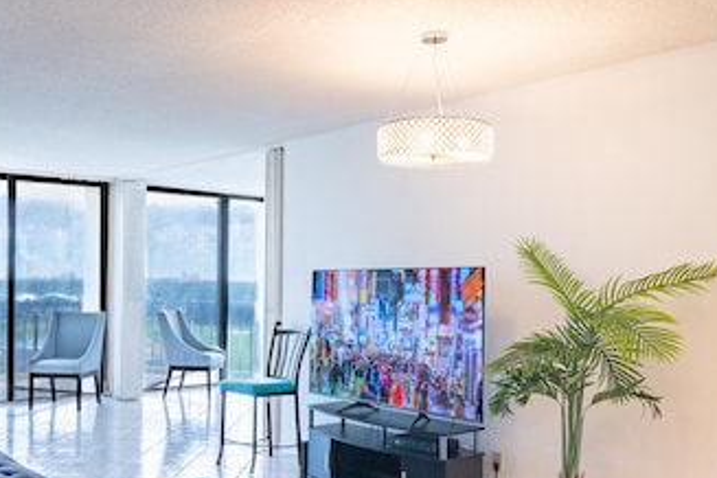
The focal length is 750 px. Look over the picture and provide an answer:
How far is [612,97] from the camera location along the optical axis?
3788 mm

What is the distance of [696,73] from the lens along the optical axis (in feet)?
11.5

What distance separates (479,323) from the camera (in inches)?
156

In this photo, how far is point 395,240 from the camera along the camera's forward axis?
483 cm

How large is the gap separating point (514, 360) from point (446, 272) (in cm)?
87

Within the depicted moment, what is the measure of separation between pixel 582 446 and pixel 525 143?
1.61m

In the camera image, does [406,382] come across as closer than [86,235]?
Yes

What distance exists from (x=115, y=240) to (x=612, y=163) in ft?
19.0

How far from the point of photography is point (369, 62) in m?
3.71

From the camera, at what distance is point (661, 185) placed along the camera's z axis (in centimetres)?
360

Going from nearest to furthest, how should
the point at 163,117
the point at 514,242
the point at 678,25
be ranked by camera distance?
the point at 678,25 < the point at 514,242 < the point at 163,117

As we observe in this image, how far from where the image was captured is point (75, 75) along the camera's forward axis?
3.97 m

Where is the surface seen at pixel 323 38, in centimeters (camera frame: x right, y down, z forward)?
(-16, -88, 337)

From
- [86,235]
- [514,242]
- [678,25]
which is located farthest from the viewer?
[86,235]

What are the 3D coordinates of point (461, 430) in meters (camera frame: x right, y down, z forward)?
(0.55, 1.04, 4.05)

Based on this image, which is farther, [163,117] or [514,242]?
[163,117]

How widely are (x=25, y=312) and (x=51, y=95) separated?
394 centimetres

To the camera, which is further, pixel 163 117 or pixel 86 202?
pixel 86 202

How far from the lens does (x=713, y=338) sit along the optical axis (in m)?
3.39

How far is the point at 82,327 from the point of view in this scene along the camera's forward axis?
7472mm

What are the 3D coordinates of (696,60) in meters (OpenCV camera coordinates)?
(1.51, -0.79, 3.50)

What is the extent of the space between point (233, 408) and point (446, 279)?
3.72m

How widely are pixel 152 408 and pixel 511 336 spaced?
4.32m
